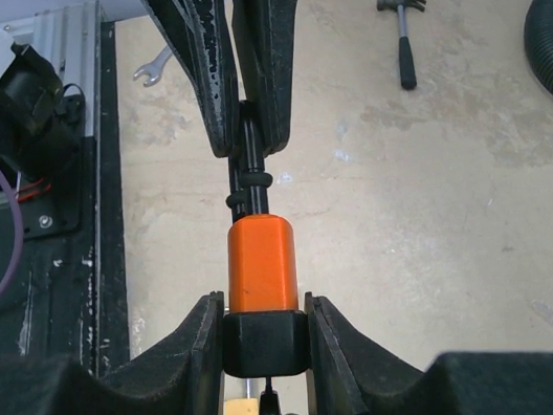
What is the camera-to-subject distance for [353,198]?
47.9cm

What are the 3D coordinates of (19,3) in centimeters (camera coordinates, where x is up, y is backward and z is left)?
(30.1, -65.7, 38.0)

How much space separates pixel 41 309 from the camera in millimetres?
441

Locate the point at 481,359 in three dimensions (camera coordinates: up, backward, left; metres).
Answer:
(-0.011, -0.034, -0.015)

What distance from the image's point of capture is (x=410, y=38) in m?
0.59

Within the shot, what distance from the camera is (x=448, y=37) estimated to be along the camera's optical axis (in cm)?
58.9

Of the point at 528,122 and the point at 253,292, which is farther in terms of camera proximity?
the point at 528,122

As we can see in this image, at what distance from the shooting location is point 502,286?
1.377 ft

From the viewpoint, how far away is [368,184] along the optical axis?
0.49 meters

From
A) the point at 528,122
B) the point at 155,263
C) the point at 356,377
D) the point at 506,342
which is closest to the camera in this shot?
the point at 356,377

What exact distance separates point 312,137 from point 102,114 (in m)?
0.27

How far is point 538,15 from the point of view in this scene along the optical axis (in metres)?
0.55

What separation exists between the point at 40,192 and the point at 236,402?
315mm

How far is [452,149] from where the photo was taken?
0.50 metres

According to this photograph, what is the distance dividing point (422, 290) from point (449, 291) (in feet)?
0.08

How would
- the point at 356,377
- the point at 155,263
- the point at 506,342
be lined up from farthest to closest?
the point at 155,263 → the point at 506,342 → the point at 356,377

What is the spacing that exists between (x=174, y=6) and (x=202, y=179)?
358 millimetres

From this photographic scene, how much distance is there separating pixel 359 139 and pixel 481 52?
210mm

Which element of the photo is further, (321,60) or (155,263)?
(321,60)

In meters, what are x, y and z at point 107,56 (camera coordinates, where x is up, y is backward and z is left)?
(0.211, -0.626, 0.236)

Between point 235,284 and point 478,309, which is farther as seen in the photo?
point 478,309

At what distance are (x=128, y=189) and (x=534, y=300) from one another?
426 mm

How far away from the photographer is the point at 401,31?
58.8 cm
